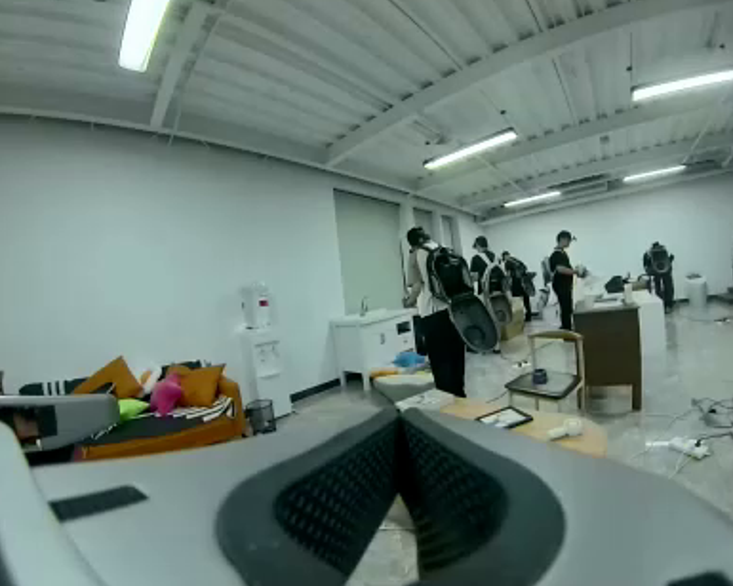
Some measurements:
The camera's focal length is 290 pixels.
Prompt: Give me the range from the camera to the spot at (237,250).
Response: 281 cm

Prompt: Give me the range from the camera to the spot at (387,111).
Response: 255 cm

Prompt: Give me the range from the camera to the spot at (208,130).
Response: 240 cm

Prompt: Give me the range from the camera to the spot at (634,223).
Response: 382 cm

Prompt: Give me the range from the camera to the spot at (288,406).
Response: 271 cm

Prompt: Give me the range from the camera to the spot at (644,196).
Response: 361 cm

Prompt: What is the direct line distance between the spot at (288,406) and the spot at (208,130)?
Response: 275 cm

